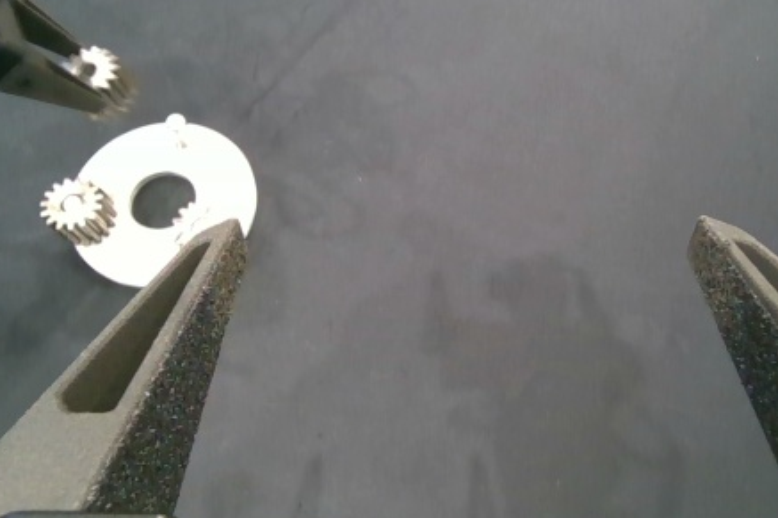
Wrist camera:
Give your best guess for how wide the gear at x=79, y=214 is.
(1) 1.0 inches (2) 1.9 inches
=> (2)
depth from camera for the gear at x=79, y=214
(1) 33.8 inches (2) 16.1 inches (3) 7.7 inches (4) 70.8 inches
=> (2)
